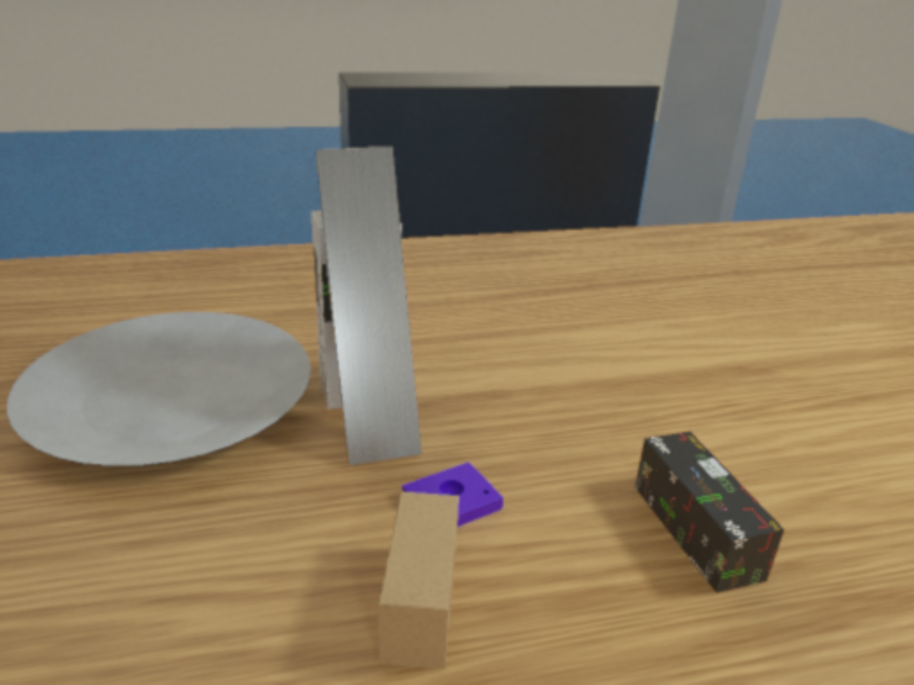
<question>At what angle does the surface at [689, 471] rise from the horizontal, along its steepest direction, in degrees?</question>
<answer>Approximately 1 degree.</answer>
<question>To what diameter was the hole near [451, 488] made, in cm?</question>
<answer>Approximately 2.0 centimeters.</answer>
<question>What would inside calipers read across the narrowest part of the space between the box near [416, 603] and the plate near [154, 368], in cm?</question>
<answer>Approximately 15.9 centimeters.</answer>
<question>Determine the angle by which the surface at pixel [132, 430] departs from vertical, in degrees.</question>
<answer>Approximately 90 degrees.</answer>
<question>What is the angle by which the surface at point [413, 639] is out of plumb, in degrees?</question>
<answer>Approximately 0 degrees.</answer>
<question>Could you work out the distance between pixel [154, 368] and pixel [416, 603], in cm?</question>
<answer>Approximately 42.4 centimeters.</answer>
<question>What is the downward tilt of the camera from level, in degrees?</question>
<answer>Approximately 29 degrees.</answer>
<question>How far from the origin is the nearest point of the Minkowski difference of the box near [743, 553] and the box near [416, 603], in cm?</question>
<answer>Approximately 16.2 centimeters.</answer>
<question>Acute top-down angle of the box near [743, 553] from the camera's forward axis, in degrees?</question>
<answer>Approximately 19 degrees.</answer>
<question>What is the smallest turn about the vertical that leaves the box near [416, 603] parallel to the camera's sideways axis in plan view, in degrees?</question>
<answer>Approximately 86 degrees.</answer>
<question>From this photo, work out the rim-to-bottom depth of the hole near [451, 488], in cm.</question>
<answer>Approximately 0.8 centimeters.</answer>
